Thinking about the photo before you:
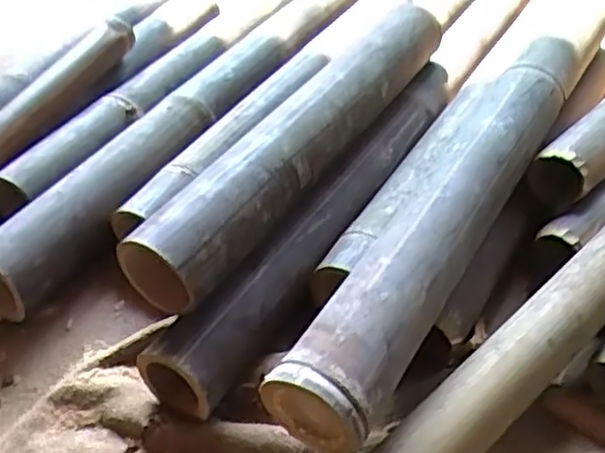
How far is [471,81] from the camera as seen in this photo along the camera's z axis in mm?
803

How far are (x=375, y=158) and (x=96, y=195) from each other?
280 millimetres

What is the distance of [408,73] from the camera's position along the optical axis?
0.766 meters

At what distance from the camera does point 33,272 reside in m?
0.636

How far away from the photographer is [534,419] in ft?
1.736

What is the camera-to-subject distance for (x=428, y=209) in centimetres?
55.0

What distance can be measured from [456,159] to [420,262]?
0.442 feet

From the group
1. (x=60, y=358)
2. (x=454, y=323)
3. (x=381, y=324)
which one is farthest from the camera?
(x=60, y=358)

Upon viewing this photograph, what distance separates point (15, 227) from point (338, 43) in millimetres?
485

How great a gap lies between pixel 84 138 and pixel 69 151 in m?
0.028

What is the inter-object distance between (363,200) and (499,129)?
0.464 ft

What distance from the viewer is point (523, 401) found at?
491 millimetres

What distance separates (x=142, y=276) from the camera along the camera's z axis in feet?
1.771

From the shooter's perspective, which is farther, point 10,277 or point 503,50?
point 503,50

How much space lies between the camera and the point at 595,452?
511 millimetres

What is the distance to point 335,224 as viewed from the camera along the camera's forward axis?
64.5 centimetres

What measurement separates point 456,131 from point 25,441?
473 mm

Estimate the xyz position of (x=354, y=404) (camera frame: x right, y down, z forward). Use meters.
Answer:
(0.033, 0.111, 0.437)

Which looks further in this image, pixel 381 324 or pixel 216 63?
pixel 216 63

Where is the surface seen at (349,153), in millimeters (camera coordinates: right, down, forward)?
(46, -71, 681)

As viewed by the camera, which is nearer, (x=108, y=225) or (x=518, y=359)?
(x=518, y=359)

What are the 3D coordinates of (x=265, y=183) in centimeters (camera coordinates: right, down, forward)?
(-3.1, -3.6, 58.5)

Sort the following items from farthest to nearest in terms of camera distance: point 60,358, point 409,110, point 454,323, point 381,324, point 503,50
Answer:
point 503,50 → point 409,110 → point 60,358 → point 454,323 → point 381,324
